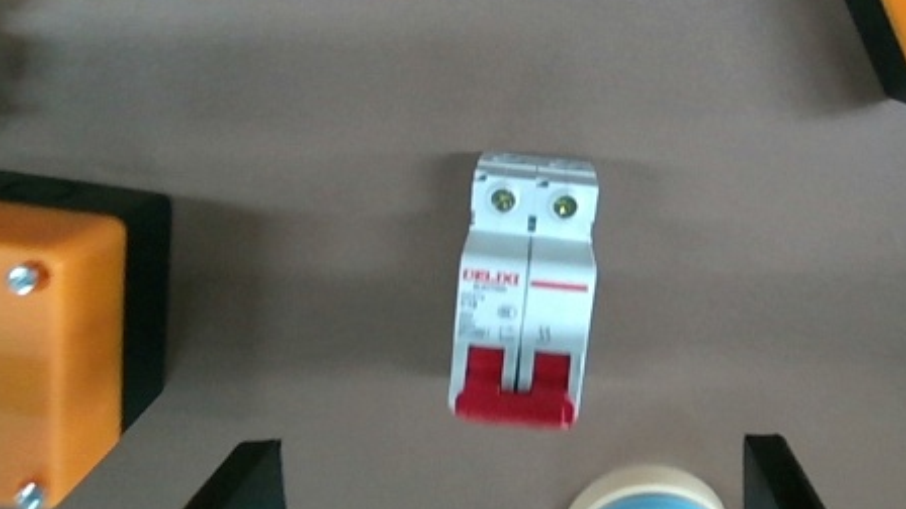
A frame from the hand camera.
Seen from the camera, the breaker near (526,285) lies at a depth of 20.2 centimetres.
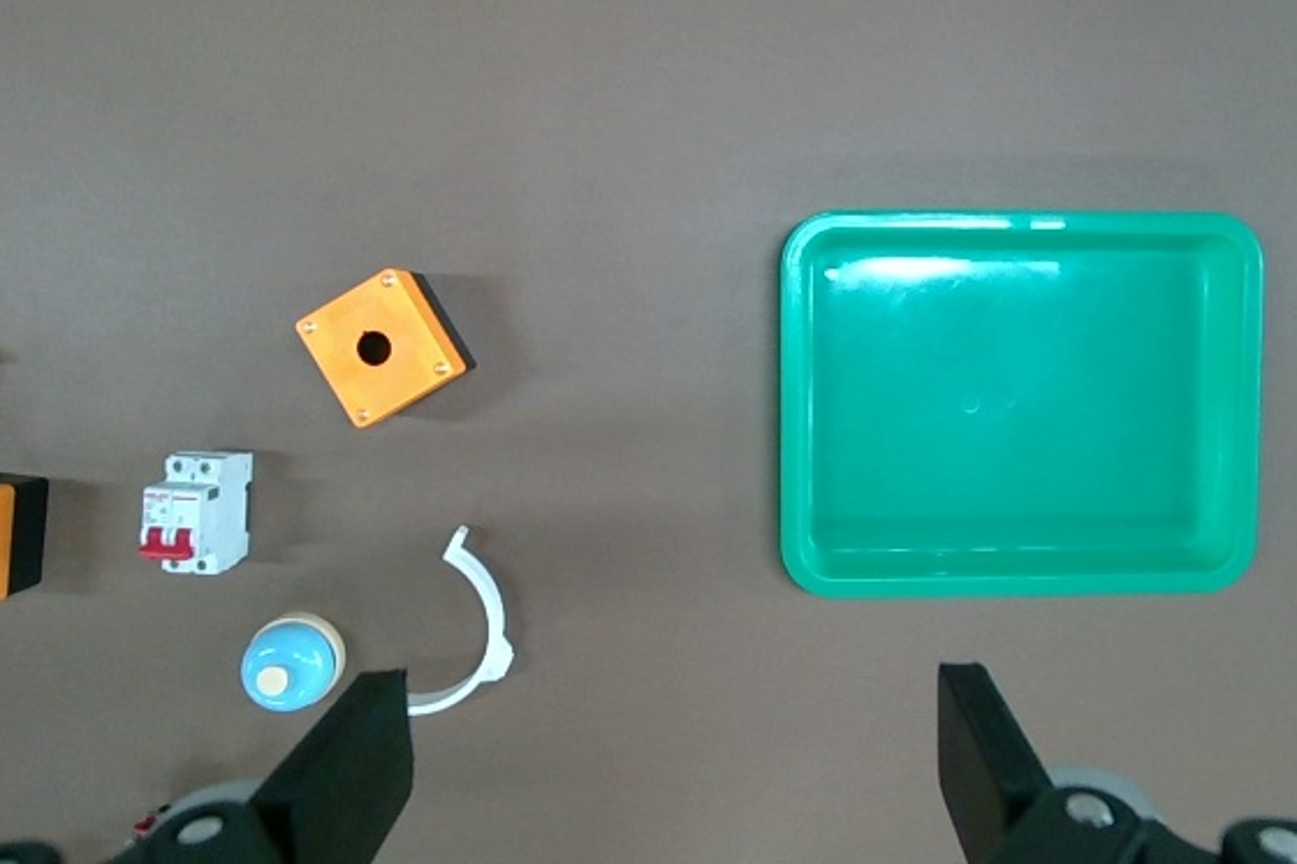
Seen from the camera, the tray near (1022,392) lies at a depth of 63.6 centimetres.
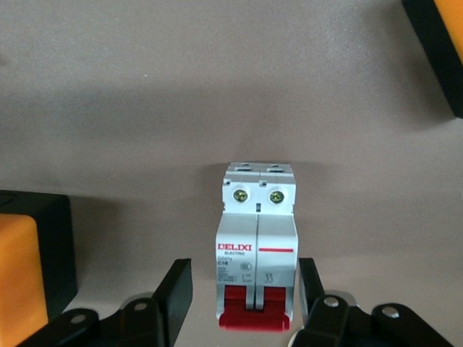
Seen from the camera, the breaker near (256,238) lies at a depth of 13.7 centimetres.
